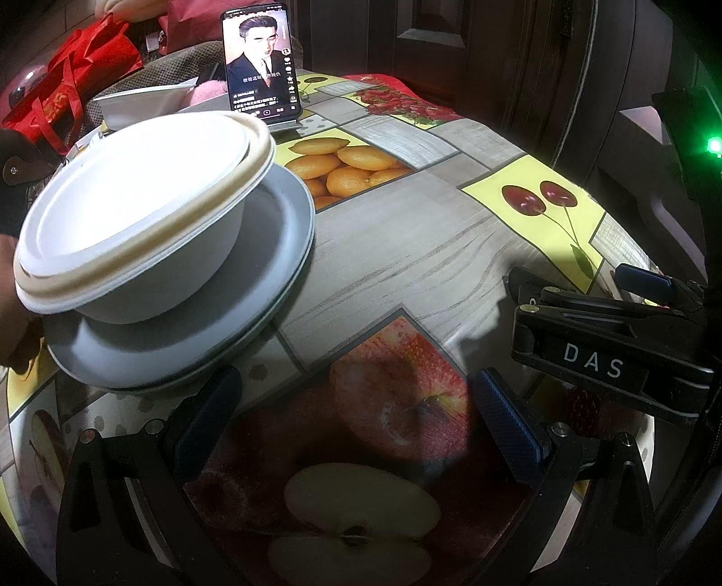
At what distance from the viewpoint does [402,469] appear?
0.093 meters

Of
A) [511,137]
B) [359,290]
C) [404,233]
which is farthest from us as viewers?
[511,137]

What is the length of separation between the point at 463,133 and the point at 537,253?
0.527 ft

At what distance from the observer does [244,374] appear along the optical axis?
113mm

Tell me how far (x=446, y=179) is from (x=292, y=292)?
0.148 m

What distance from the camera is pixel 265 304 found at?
0.123 metres

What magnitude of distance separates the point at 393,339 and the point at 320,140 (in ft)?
0.687

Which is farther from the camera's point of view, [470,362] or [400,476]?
[470,362]

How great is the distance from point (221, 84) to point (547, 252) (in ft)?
1.309

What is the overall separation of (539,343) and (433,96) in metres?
0.660

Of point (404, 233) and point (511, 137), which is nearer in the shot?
point (404, 233)

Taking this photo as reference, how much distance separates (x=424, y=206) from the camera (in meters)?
0.176

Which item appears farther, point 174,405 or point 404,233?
point 404,233

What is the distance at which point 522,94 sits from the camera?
268 millimetres

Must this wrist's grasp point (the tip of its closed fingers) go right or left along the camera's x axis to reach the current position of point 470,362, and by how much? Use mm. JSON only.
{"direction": "right", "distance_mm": 52}

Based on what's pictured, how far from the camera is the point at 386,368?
11.7 centimetres

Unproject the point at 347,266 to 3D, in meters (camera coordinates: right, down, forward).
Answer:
(-0.006, -0.015, 0.147)

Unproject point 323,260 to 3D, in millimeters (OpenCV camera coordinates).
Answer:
(-19, -19, 149)

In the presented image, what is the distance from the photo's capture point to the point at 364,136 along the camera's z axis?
24.2 cm

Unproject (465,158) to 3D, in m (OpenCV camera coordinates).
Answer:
(0.096, -0.122, 0.216)

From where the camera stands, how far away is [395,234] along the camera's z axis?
16.1 cm

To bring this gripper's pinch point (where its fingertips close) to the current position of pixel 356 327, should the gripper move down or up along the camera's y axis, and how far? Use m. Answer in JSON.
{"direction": "up", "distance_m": 0.020}

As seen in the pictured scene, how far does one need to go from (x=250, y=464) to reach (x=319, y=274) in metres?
0.098

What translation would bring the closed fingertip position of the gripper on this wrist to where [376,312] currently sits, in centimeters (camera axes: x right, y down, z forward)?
(0.9, -2.7, 0.2)

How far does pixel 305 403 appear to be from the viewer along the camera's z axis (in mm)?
108

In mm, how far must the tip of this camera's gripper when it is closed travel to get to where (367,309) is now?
29

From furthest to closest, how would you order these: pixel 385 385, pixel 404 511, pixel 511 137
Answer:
pixel 511 137 → pixel 385 385 → pixel 404 511
